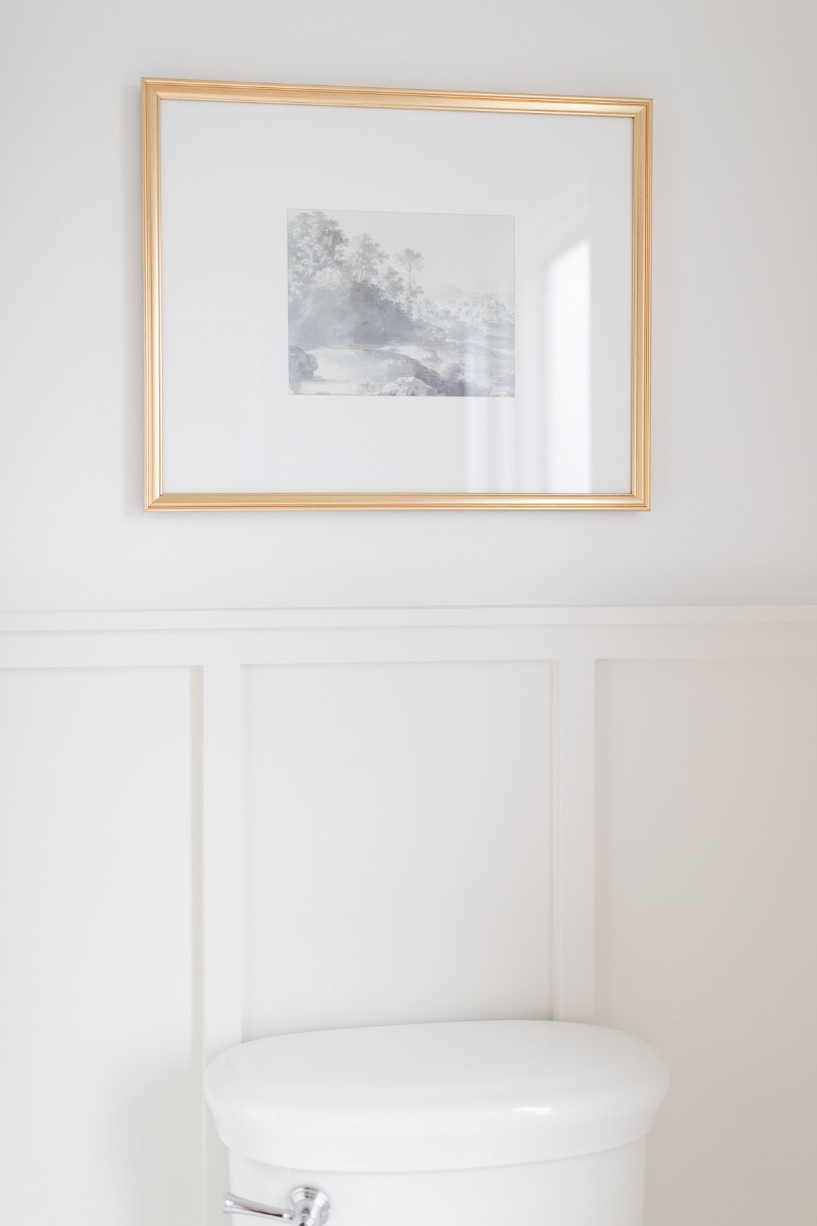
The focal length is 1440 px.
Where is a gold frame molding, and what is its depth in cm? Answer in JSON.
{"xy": [399, 103], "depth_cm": 154.1}
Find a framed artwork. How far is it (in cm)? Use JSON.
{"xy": [396, 297], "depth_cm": 155.3}
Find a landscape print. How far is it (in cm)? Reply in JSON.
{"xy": [401, 304], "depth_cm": 155.4}
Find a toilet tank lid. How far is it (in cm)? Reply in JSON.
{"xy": [436, 1095], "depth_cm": 139.0}
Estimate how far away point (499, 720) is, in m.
1.581
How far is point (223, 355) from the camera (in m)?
1.536
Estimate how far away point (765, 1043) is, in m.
1.626
